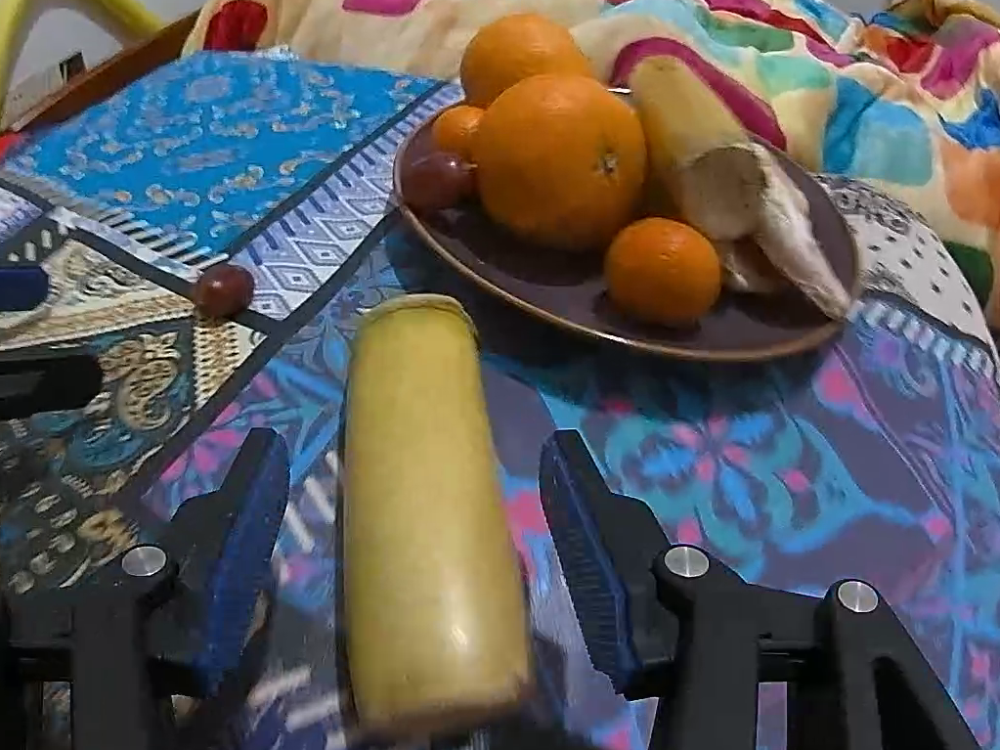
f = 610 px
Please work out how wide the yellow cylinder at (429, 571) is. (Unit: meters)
0.033m.

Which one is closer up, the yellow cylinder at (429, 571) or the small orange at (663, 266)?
The yellow cylinder.

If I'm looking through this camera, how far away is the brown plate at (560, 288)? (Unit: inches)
7.8in.

